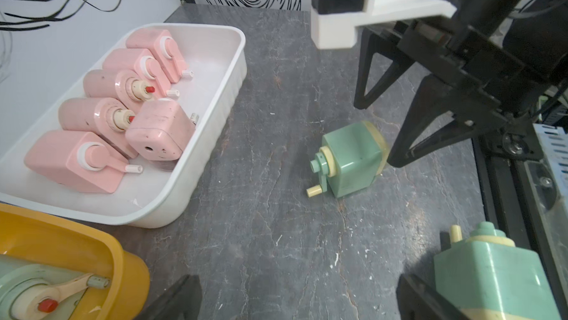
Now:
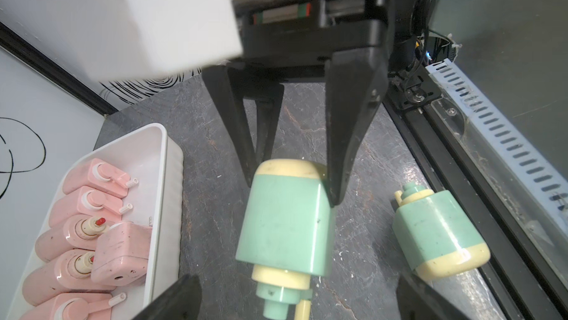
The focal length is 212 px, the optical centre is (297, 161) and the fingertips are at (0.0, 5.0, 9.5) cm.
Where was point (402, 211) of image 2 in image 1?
[476, 246]
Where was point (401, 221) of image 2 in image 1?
[466, 255]
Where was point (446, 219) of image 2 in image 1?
[527, 281]
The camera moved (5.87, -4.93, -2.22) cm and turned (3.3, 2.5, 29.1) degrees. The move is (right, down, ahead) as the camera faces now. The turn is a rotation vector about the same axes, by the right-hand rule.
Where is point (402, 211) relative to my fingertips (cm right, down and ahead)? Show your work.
Match in image 1: (476, 246)
Lens distortion: small
With the camera's turn undone = (476, 246) rotated by (-3.3, -2.5, -29.1) degrees = (484, 162)
Disparity in x = 484 - 402 = 82 px
Pixels from centre = 484 - 297 = 187 px
Depth = (focal length * move right - pixels from centre * move ahead) / disparity = (212 * 5.87 - 187 * (-2.22)) / 82 = (1244.44 - (-415.14)) / 82 = 1659.58 / 82 = 20.2 cm
Right of the camera ≈ 10.1 cm
Down from the camera ≈ 4.4 cm
Offset = (right, down, depth) - fingertips = (10.1, 4.4, 20.2) - (0.0, 5.0, 9.5) = (10.1, -0.6, 10.7) cm
Between the fingers? no
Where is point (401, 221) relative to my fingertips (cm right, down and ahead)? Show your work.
Match in image 1: (466, 255)
Lens distortion: small
With the camera's turn undone = (466, 255) rotated by (-3.3, -2.5, -29.1) degrees = (480, 175)
Disparity in x = 480 - 401 = 79 px
Pixels from centre = 480 - 297 = 183 px
Depth = (focal length * move right - pixels from centre * move ahead) / disparity = (212 * 5.87 - 183 * (-2.22)) / 79 = (1244.44 - (-406.26)) / 79 = 1650.7 / 79 = 20.9 cm
Right of the camera ≈ 10.3 cm
Down from the camera ≈ 5.5 cm
Offset = (right, down, depth) - fingertips = (10.3, 5.5, 20.9) - (0.0, 5.0, 9.5) = (10.3, 0.5, 11.4) cm
Between the fingers? no
